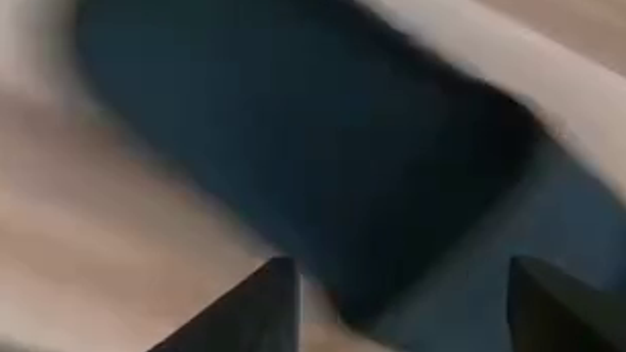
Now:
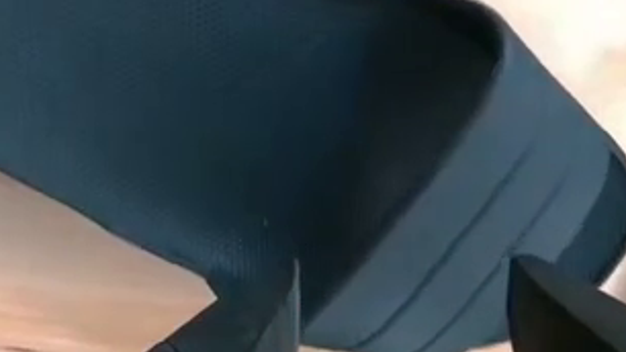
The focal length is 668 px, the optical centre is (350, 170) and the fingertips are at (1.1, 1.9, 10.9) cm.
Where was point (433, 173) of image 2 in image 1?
[479, 220]
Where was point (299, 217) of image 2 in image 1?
[384, 244]
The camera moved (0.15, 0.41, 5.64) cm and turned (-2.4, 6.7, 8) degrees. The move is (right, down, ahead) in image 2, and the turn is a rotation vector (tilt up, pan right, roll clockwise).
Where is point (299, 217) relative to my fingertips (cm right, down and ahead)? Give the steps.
In image 1: (384, 244)
Lens distortion: small
With the camera's turn undone = (384, 244) rotated by (2.4, -6.7, -8) degrees = (314, 216)
Shift in x = 314 - 299 = 15 px
Pixels from centre = 314 - 350 = -36 px
Depth = (focal length * move right - pixels from centre * move ahead) / shift = (668 * 0.15 - (-36) * 5.64) / 15 = (100.2 - (-203.04)) / 15 = 303.24 / 15 = 20.2 cm
Right of the camera = (x - centre x) * depth / focal length = (299 - 350) * 20.2 / 668 = -1.5 cm
Down from the camera = (y - centre y) * depth / focal length = (217 - 170) * 20.2 / 668 = 1.4 cm
Offset = (right, down, depth) - fingertips = (-1.5, 1.4, 20.2) - (1.1, 1.9, 10.9) = (-2.6, -0.5, 9.3) cm
Would the fingertips close on that exact spot? no
